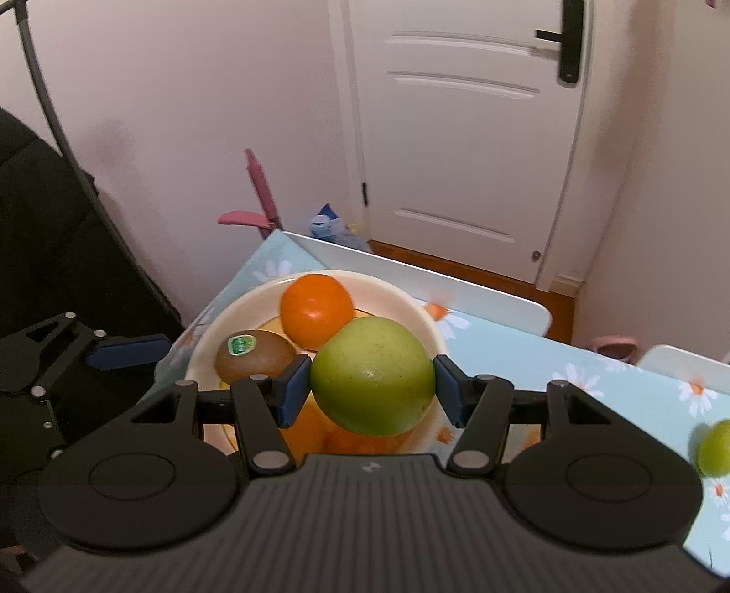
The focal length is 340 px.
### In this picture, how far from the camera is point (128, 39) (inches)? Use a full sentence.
Point (128, 39) is at a depth of 15.8 in.

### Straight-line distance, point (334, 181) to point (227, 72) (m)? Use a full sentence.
Measured in 3D, the distance from point (334, 181) to point (227, 72) is 0.651 m.

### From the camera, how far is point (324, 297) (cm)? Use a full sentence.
The depth of point (324, 297) is 25.8 cm.

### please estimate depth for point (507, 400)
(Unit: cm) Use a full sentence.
The depth of point (507, 400) is 8.0 cm.

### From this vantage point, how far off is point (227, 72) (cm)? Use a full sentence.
In camera coordinates, point (227, 72) has a depth of 66.5 cm.

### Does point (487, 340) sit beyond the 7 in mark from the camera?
Yes.

